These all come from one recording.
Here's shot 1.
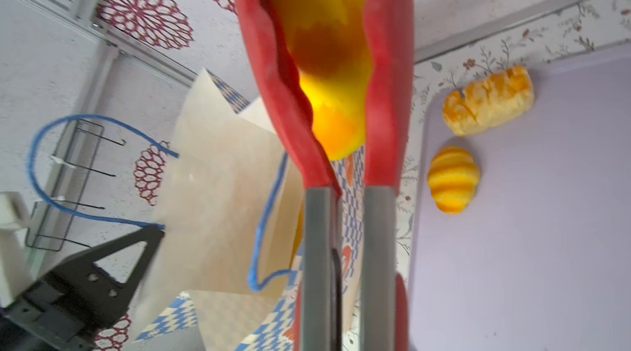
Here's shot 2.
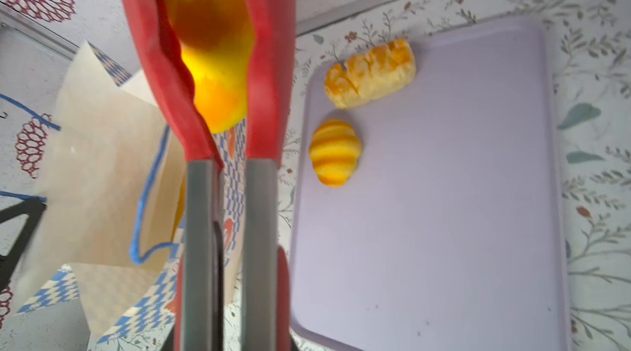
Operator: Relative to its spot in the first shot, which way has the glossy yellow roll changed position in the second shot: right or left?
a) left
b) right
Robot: a
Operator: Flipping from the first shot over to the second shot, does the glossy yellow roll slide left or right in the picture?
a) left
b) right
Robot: a
